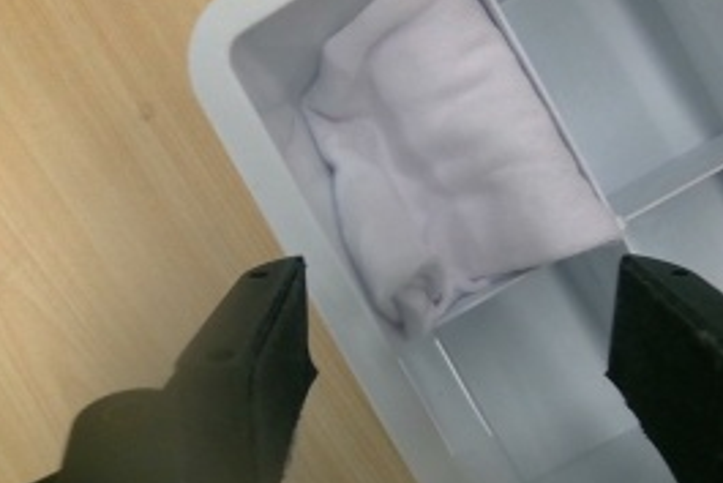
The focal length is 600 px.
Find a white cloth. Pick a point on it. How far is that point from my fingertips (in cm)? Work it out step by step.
Where the fingertips would meet: pixel (455, 298), depth ≈ 11.2 cm
White cloth: pixel (446, 197), depth ≈ 15.1 cm
Forward = object depth - fingertip depth = 15.1 - 11.2 = 3.9 cm
Right of the fingertips ≈ 0.1 cm
Down from the fingertips ≈ -2.3 cm
Straight-line distance = √(forward² + right² + down²) = √(3.9² + 0.1² + (-2.3)²) = 4.5 cm
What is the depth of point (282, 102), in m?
0.15
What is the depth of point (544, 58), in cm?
19.4
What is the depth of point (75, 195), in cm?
20.5
